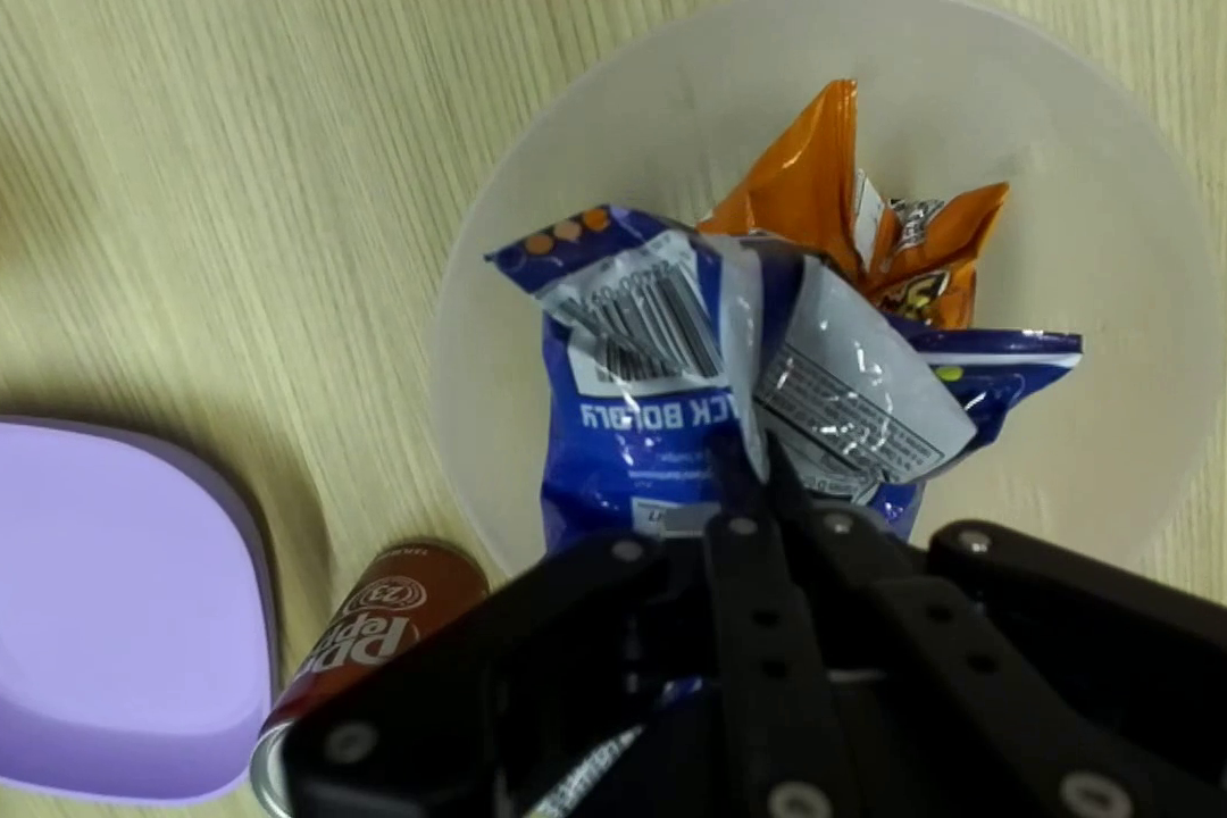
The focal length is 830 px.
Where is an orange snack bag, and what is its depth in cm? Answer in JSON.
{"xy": [900, 245], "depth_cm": 23.8}
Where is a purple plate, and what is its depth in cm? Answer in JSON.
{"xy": [63, 609], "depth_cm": 37.7}
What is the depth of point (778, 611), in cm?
9.7
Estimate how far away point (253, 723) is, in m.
0.383
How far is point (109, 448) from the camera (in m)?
0.343
